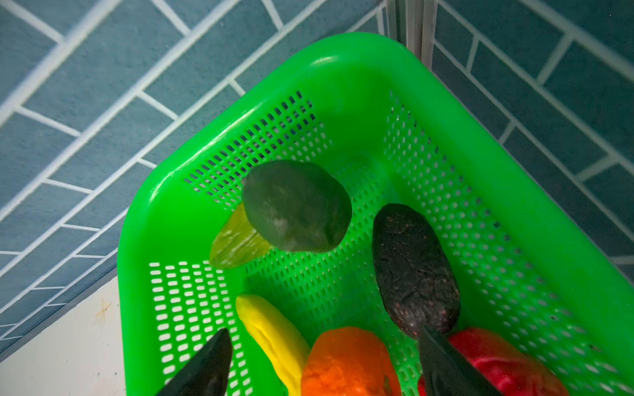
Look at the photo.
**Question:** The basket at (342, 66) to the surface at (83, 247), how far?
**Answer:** 38.6 centimeters

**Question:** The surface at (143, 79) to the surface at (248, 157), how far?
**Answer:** 9.5 centimeters

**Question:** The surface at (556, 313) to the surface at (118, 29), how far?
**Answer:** 29.8 centimeters

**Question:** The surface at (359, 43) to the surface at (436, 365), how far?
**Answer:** 17.8 centimeters

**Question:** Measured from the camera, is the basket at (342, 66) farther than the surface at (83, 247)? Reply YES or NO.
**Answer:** NO

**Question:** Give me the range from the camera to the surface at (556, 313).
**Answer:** It's roughly 10.7 centimeters from the lens.

